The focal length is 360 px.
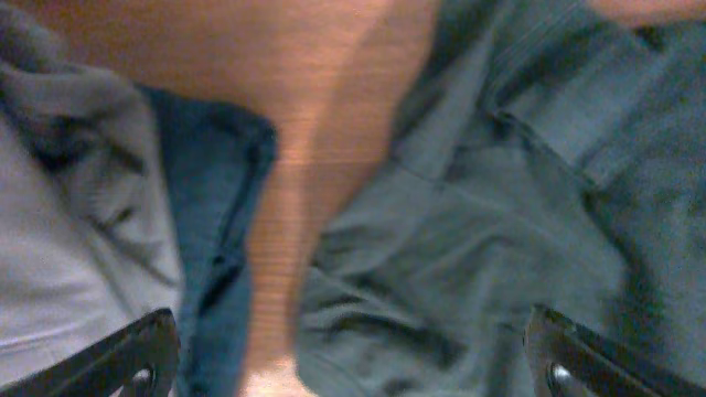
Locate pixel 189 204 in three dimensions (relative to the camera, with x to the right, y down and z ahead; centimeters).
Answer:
(-8.3, 0.3, 18.1)

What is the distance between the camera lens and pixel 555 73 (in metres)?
0.191

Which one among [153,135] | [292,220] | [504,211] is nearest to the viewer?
[153,135]

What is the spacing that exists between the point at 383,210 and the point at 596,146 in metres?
0.119

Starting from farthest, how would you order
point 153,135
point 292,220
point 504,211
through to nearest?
point 292,220 > point 504,211 > point 153,135

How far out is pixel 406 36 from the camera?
205 mm

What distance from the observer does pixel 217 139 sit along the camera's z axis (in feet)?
0.619

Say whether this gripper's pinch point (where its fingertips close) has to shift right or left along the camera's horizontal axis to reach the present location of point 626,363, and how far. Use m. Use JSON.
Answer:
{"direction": "right", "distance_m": 0.050}

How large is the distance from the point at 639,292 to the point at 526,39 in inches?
5.85

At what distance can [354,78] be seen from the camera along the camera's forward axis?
0.211 meters

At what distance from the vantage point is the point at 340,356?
0.717 ft

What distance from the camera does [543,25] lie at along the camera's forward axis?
19.2 cm

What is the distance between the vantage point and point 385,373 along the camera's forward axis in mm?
214

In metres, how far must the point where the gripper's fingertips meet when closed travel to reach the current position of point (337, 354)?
0.139

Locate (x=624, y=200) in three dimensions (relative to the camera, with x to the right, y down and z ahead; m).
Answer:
(0.144, 0.000, 0.188)

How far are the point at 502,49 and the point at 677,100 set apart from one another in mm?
92

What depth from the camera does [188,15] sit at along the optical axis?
0.229m

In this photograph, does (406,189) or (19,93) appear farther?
(406,189)

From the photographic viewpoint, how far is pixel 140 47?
23.6 centimetres

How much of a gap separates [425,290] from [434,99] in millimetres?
110

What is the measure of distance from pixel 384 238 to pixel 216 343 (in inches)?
4.74

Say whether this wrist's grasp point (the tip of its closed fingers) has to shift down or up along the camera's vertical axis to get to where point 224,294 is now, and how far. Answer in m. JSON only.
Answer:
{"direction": "down", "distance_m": 0.022}

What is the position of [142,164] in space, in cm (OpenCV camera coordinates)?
(-10.1, -1.7, 17.0)

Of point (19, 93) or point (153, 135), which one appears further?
point (153, 135)

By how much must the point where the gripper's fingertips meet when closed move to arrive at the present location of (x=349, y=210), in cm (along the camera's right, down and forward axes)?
(-0.2, -2.7, 12.0)

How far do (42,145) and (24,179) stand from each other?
0.055 ft
